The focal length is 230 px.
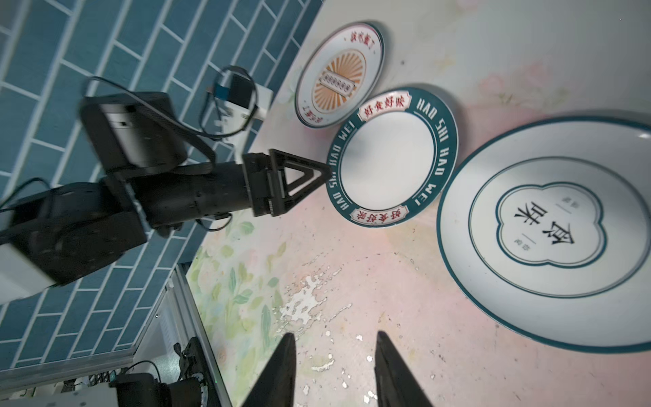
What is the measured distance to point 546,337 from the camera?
7.42 inches

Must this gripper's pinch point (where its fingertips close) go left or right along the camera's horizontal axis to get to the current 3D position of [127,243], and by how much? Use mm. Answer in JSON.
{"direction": "left", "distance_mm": 180}

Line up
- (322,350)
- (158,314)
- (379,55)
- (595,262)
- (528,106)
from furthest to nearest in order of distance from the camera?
(158,314) → (379,55) → (322,350) → (528,106) → (595,262)

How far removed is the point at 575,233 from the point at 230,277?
49.6 centimetres

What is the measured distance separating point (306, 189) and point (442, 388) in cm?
23.0

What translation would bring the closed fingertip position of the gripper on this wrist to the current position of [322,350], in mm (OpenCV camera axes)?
(-7, 125, 212)

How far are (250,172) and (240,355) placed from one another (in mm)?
320

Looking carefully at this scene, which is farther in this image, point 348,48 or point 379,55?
point 348,48

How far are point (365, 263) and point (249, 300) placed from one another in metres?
0.24

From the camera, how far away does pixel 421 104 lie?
295mm

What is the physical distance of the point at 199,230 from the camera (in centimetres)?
59.7

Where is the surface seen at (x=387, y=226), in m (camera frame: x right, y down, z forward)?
(0.072, 0.018, 0.280)

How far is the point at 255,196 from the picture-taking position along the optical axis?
0.24 metres

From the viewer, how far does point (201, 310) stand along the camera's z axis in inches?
19.30

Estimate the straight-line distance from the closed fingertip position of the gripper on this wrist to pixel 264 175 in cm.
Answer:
18.0

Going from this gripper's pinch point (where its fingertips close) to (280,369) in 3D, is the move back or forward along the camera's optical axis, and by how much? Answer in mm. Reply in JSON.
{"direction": "back", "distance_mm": 23}

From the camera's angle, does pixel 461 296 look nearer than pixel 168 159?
No

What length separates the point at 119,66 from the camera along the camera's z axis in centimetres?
37.6

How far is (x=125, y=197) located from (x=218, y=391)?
0.37 m

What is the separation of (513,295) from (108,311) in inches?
31.38

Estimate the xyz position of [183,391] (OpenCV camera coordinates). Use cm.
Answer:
(-24.3, 28.4, 38.3)

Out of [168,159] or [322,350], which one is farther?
[322,350]

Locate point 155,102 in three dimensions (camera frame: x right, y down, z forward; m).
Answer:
(-0.136, -0.079, 0.180)

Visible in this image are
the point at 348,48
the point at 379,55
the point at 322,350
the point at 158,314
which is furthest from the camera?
the point at 158,314

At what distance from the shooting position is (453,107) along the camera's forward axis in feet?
0.92

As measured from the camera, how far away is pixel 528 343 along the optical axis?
0.651 feet

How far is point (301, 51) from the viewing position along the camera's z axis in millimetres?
489
